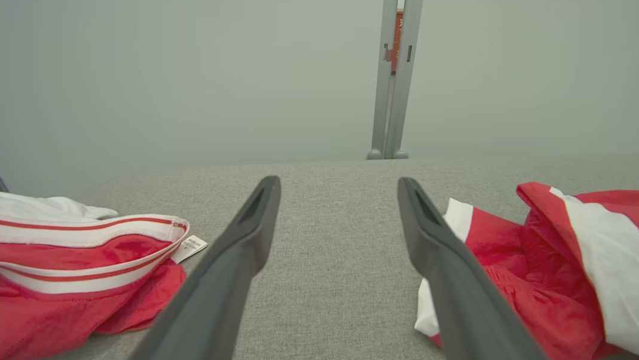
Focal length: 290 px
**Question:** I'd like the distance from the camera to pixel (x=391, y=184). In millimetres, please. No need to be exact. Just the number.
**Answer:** 379

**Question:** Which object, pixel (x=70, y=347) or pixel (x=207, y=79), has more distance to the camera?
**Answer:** pixel (x=207, y=79)

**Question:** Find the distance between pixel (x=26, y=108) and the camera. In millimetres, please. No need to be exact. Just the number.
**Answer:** 648

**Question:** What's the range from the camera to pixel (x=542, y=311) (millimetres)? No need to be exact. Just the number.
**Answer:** 185

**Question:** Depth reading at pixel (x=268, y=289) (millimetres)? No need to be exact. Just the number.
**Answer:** 245

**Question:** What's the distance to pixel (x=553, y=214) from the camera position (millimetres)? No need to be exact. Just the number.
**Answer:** 206

